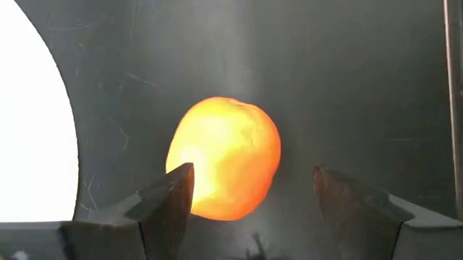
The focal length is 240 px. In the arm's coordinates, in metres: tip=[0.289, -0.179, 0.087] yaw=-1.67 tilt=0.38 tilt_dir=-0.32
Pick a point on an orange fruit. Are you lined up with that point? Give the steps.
Orange fruit: at (225, 158)
Going straight down, the gripper lands at: (251, 169)
Gap right in the image ≈ -0.013 m
Gap up in the image ≈ 0.007 m
Image right, in the arm's axes = (cos(yaw), sin(yaw)) = (cos(-1.67), sin(-1.67)) = (-0.099, -0.995)
Image up, in the arm's axes = (-sin(yaw), cos(yaw)) = (0.995, -0.099)
Move = gap right · image right + gap up · image up = -0.013 · (-0.099, -0.995) + 0.007 · (0.995, -0.099) = (0.008, 0.012) m
New position = tip + move = (0.289, -0.179) + (0.008, 0.012) = (0.297, -0.167) m
Distance to move = √(0.008² + 0.012²) = 0.014 m
Lined up (within 0.02 m)? 0.014 < 0.02, so yes
